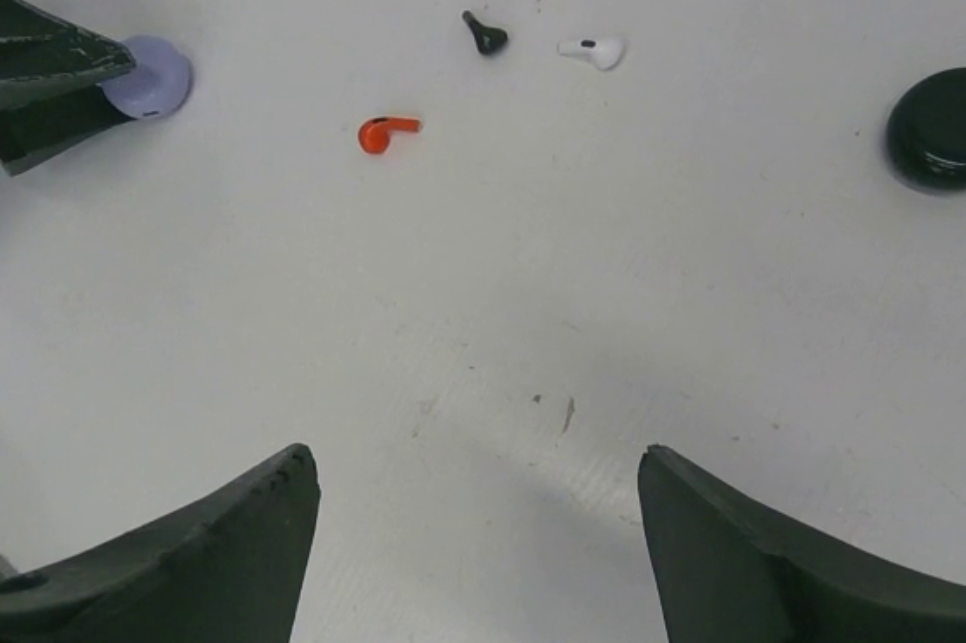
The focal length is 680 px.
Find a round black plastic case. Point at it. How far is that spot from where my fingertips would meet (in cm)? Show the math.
Where the fingertips would meet: pixel (479, 460), depth: about 14.9 cm
Round black plastic case: pixel (959, 127), depth: about 26.1 cm
Forward = object depth - fingertip depth = 26.1 - 14.9 = 11.2 cm
Right of the fingertips: about 18.6 cm
Down from the fingertips: about -11.6 cm
Distance = sqrt(forward^2 + right^2 + down^2) = sqrt(11.2^2 + 18.6^2 + (-11.6)^2) = 24.6 cm
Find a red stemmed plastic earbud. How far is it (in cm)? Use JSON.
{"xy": [386, 131], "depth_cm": 35.2}
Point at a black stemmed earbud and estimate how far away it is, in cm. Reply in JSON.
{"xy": [483, 35], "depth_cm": 34.1}
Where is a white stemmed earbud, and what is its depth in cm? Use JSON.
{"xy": [591, 49], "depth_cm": 32.3}
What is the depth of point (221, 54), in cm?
40.2
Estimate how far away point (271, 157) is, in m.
0.377
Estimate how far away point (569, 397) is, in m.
0.304
